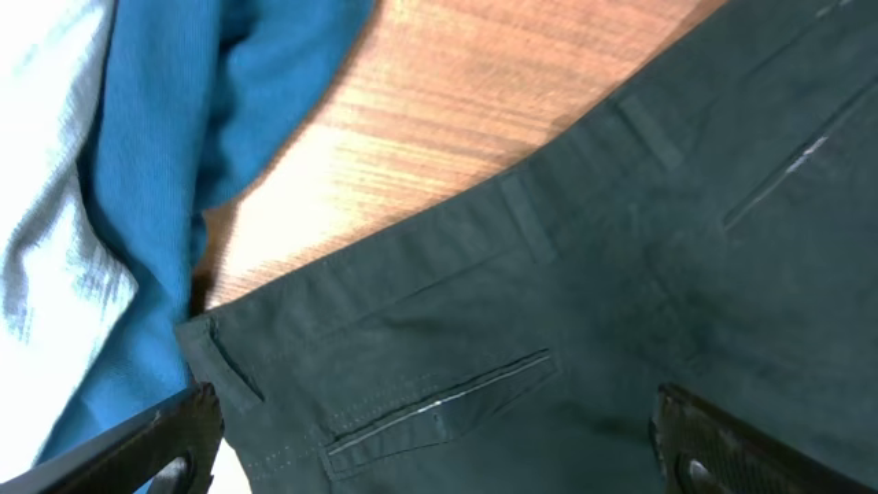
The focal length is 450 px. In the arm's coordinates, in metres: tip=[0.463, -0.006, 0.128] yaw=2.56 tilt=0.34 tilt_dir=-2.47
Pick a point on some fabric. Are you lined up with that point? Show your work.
Fabric: pixel (446, 364)
Spot straight below the gripper: (408, 277)
Offset right in the image ≈ 0.020 m
Offset up in the image ≈ -0.047 m
Image right, in the arm's axes = (cos(yaw), sin(yaw)) = (cos(2.56), sin(2.56)) = (-0.836, 0.549)
Image up, in the arm's axes = (-sin(yaw), cos(yaw)) = (-0.549, -0.836)
Move = offset right · image right + offset up · image up = 0.020 · (-0.836, 0.549) + (-0.047) · (-0.549, -0.836) = (0.009, 0.050) m
Goal = tip + move = (0.463, -0.006) + (0.009, 0.050) = (0.472, 0.044) m
Distance to move = √(0.009² + 0.050²) = 0.051 m
Lined up (within 0.02 m)? 0.051 ≥ 0.02, so no
